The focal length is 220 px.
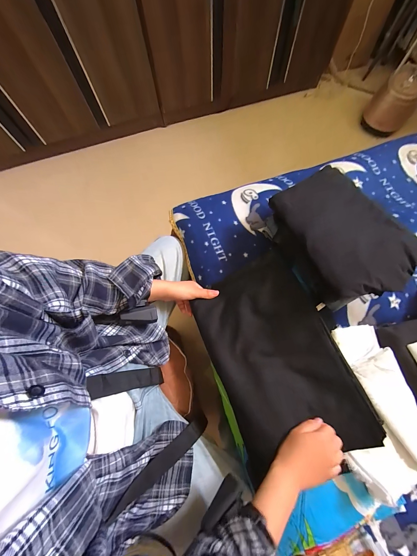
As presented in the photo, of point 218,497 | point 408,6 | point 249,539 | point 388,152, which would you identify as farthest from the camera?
point 408,6

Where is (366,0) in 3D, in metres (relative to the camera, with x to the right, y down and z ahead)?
(0.887, -1.542, 1.256)

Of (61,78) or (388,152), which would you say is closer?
(388,152)

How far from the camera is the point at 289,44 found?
1.276m

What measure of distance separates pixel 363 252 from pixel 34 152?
1.507 metres

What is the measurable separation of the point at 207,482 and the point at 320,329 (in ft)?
1.152

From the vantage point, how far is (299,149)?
1.591 meters

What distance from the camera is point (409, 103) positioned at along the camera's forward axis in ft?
3.986

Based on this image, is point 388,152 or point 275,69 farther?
point 275,69

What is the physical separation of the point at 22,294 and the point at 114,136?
132.4 cm

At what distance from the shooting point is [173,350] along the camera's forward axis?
55.3 cm

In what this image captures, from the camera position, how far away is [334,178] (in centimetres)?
51.6

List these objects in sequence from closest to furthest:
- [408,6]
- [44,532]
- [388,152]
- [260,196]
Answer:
[44,532]
[260,196]
[388,152]
[408,6]

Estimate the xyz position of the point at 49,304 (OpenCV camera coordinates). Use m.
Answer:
(-0.200, 0.034, 0.281)

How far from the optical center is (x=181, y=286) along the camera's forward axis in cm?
48.7

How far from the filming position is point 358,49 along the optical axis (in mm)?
1531

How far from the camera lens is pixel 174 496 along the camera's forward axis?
13.59 inches

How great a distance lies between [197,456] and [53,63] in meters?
1.407

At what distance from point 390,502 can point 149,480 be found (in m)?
0.380

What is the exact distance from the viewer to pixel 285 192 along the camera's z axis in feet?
1.696

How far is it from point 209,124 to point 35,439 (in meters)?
1.684

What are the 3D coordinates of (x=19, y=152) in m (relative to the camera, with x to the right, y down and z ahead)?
(-0.930, -0.615, 1.129)

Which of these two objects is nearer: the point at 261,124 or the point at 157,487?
the point at 157,487
